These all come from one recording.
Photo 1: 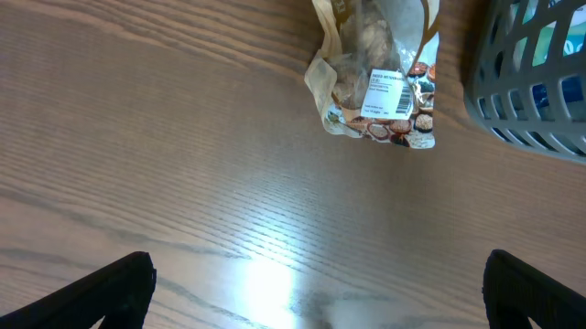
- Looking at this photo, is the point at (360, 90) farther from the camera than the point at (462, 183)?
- No
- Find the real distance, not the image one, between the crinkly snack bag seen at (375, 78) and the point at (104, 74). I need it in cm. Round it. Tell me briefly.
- About 26 centimeters.
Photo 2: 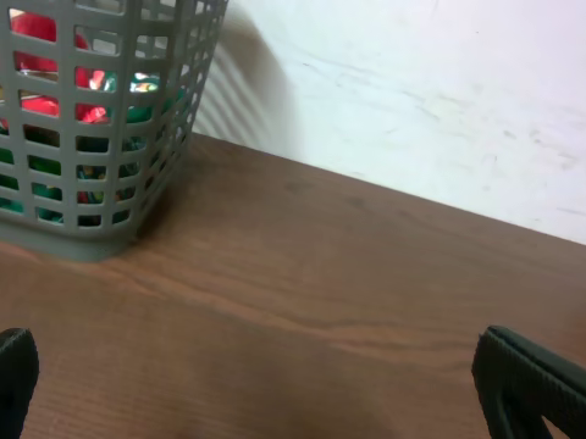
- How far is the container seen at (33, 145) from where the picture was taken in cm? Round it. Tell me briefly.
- About 24 centimeters.
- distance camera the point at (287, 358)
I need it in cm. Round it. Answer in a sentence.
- It's roughly 31 centimeters from the lens.
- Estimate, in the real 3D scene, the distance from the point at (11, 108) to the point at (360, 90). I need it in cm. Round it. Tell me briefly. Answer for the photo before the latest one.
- Around 35 centimeters.
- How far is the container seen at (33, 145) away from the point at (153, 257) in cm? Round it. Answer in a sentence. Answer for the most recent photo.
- I'd say 15 centimeters.
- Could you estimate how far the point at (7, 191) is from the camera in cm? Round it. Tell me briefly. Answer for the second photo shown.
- Roughly 27 centimeters.
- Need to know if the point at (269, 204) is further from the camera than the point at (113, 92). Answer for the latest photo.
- Yes
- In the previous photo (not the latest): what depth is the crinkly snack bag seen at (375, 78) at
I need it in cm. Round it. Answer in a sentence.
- I'd estimate 25 centimeters.
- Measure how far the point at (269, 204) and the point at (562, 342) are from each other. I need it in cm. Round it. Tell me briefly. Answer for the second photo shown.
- Somewhere around 35 centimeters.
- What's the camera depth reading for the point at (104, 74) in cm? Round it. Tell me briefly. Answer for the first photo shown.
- Somewhere near 29 centimeters.
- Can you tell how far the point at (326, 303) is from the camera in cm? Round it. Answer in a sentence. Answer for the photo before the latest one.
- It's about 30 centimeters away.
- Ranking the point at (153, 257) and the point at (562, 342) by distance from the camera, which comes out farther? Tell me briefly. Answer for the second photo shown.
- Farther: the point at (562, 342)
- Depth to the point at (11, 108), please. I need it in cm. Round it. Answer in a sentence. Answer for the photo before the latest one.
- It's roughly 30 centimeters from the lens.
